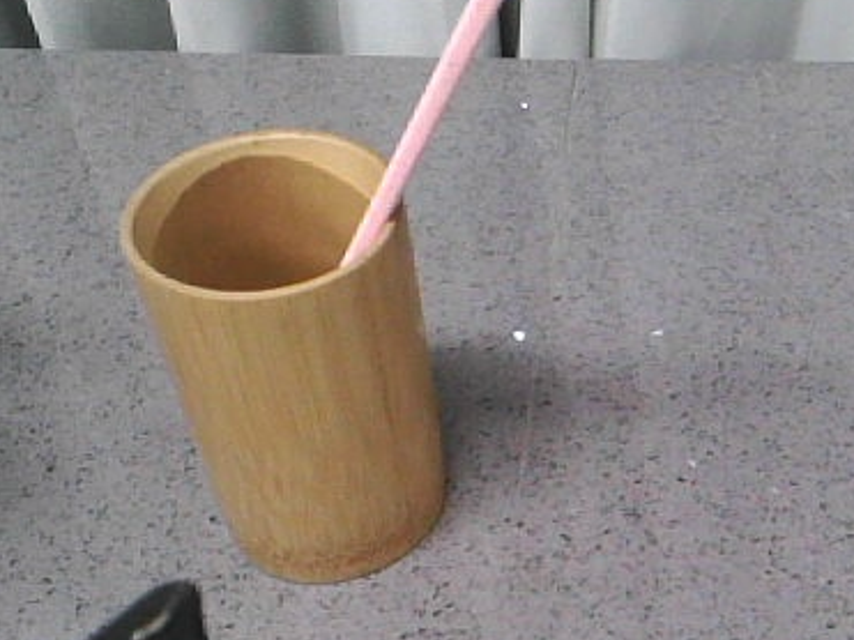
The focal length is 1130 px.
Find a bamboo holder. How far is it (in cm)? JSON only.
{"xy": [298, 374], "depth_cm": 31.3}
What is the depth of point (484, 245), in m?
0.52
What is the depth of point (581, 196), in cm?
54.7
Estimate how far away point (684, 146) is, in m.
0.58
